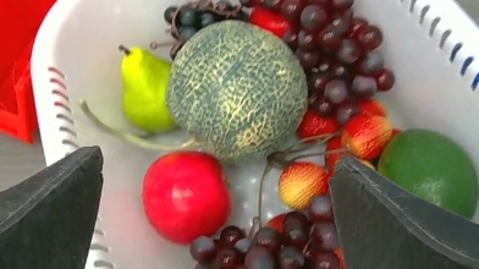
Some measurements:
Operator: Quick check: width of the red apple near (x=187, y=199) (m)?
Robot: Looks like 0.067 m.
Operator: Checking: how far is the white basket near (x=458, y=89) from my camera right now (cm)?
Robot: It's 29.4 cm away.
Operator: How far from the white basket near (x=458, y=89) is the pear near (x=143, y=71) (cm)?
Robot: Straight line: 25.5 cm.
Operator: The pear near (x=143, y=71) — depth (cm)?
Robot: 42.7 cm from the camera.
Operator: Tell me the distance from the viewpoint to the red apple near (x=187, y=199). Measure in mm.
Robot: Looks like 369 mm.
